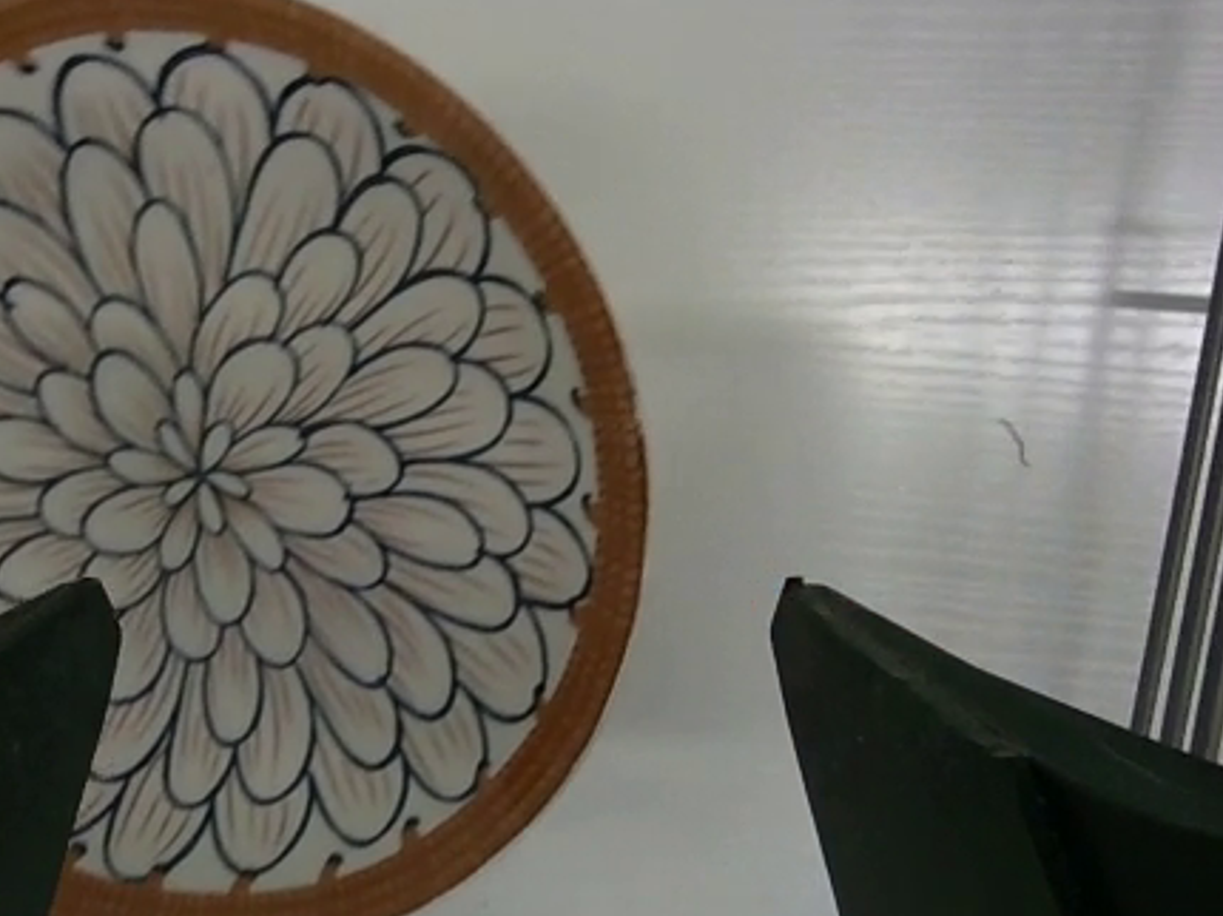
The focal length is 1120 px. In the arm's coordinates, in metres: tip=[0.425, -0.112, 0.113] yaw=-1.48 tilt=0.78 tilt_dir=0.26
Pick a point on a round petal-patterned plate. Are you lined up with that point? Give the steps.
Round petal-patterned plate: at (146, 291)
Where the gripper would land if lowered straight down: (521, 511)
Error right in the image ≈ -0.085 m
Error up in the image ≈ 0.047 m
Image right, in the arm's axes = (cos(yaw), sin(yaw)) = (cos(-1.48), sin(-1.48)) = (0.091, -0.996)
Image up, in the arm's axes = (-sin(yaw), cos(yaw)) = (0.996, 0.091)
Move = error right * image right + error up * image up = -0.085 * (0.091, -0.996) + 0.047 * (0.996, 0.091) = (0.039, 0.089) m
Goal = tip + move = (0.425, -0.112) + (0.039, 0.089) = (0.464, -0.023) m
Distance to move = sqrt(0.039^2 + 0.089^2) = 0.097 m
Lined up (within 0.02 m)? 0.097 >= 0.02, so no
